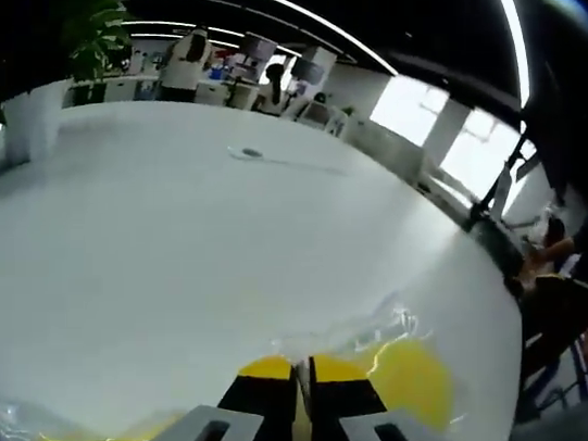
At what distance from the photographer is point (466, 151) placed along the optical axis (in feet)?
11.421

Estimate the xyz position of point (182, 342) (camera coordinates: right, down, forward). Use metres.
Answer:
(-0.068, 0.070, 0.111)

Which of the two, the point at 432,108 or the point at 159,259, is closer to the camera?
the point at 159,259

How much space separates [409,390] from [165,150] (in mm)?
429

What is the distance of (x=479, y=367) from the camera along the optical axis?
159 millimetres

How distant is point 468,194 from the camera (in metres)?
3.445

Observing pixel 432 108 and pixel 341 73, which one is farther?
pixel 341 73

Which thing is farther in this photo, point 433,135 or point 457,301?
point 433,135

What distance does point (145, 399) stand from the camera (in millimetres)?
73

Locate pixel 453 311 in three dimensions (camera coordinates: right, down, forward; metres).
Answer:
(0.214, 0.115, 0.236)

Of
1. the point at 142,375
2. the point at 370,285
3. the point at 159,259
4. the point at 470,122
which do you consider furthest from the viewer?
the point at 470,122

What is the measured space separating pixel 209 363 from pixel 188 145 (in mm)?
368

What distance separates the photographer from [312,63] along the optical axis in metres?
2.968

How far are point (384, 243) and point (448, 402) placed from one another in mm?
230

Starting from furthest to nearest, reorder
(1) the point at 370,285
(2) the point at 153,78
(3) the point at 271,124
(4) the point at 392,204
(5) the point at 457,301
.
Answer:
1. (2) the point at 153,78
2. (3) the point at 271,124
3. (4) the point at 392,204
4. (5) the point at 457,301
5. (1) the point at 370,285

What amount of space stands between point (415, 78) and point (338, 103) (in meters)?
2.250

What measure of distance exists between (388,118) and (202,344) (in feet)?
18.764

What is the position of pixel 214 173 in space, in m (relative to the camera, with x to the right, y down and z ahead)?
(-0.111, -0.068, 0.306)

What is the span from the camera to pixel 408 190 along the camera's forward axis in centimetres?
74.0

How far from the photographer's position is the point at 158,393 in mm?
79

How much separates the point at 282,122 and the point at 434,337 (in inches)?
36.24

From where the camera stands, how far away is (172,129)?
1.364 feet

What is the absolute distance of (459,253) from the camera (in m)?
0.439
